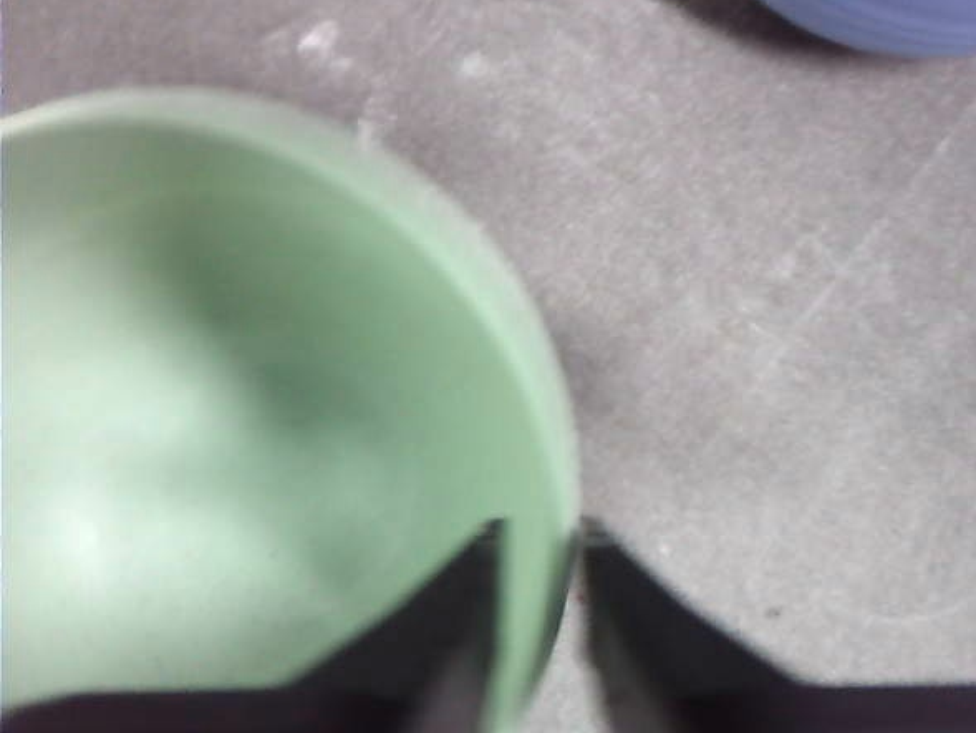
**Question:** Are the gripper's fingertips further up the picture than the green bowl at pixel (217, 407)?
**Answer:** No.

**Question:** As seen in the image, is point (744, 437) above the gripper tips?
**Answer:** Yes.

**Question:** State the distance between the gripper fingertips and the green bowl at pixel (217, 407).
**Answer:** Roughly 10.1cm.

